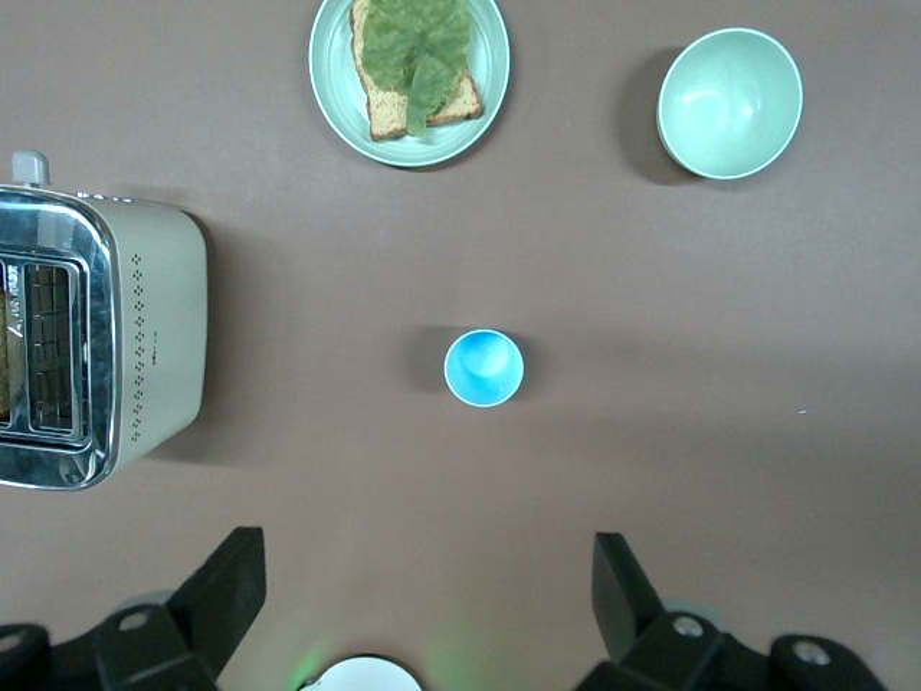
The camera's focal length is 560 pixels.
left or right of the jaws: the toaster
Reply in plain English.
The toaster is positioned to the gripper's left.
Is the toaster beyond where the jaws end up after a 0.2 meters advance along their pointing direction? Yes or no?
Yes
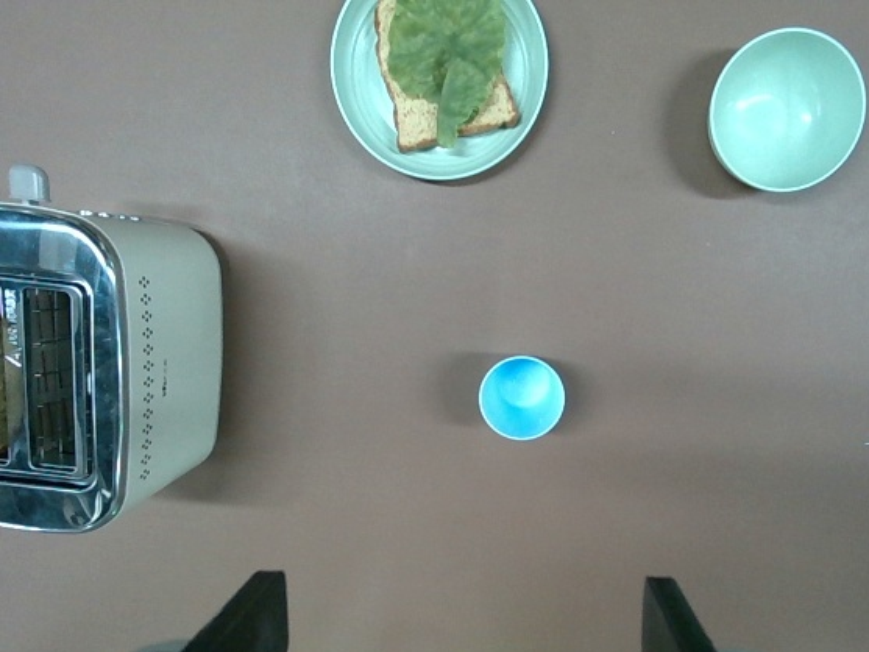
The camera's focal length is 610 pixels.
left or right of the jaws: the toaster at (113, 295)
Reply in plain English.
The toaster is positioned to the gripper's left.
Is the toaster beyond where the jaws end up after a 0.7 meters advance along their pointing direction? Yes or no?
No
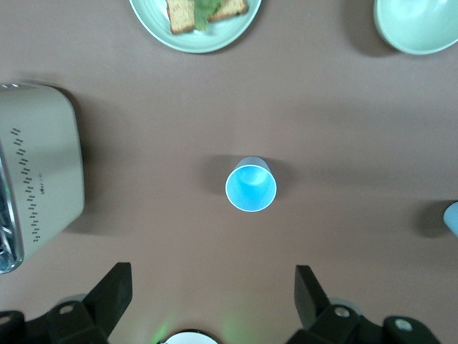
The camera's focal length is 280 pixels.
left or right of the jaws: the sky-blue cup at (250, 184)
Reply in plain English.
The sky-blue cup at (250, 184) is positioned to the gripper's right.
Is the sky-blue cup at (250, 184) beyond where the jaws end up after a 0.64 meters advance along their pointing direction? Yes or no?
No
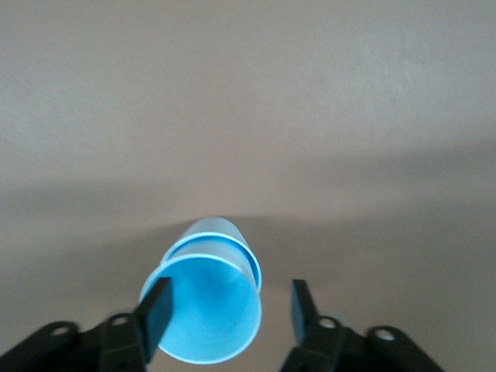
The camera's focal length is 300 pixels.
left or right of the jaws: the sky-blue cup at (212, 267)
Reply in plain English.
The sky-blue cup is positioned to the gripper's left.
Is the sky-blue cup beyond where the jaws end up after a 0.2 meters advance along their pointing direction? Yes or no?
No
